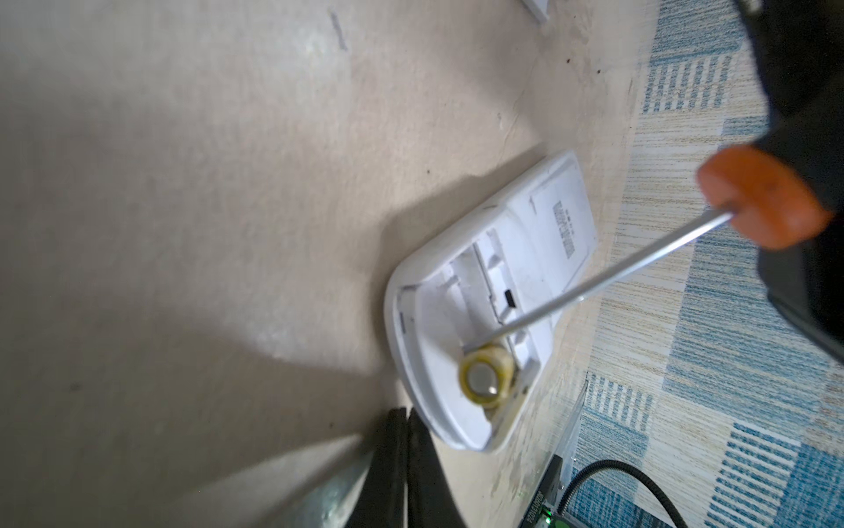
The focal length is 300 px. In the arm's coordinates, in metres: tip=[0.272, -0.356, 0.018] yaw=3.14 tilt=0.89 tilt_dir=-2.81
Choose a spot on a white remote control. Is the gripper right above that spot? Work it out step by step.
White remote control: pixel (539, 255)
Going straight down, the gripper lands at: (402, 425)
Offset right in the picture ≈ 0.061 m
Offset up in the picture ≈ 0.045 m
Picture right, in the arm's axes = (cos(yaw), sin(yaw)) = (cos(3.14), sin(3.14)) = (-1.000, 0.002)
Picture up, in the arm's axes = (-sin(yaw), cos(yaw)) = (-0.002, -1.000)
Move = offset right × picture right + offset up × picture up = 0.061 × (-1.000, 0.002) + 0.045 × (-0.002, -1.000) = (-0.061, -0.045) m
Target = tip + move = (0.272, -0.356) + (-0.061, -0.045) = (0.211, -0.401) m
Length of the move = √((-0.061)² + (-0.045)²) = 0.076 m
Lined up (within 0.02 m)? 0.076 ≥ 0.02, so no
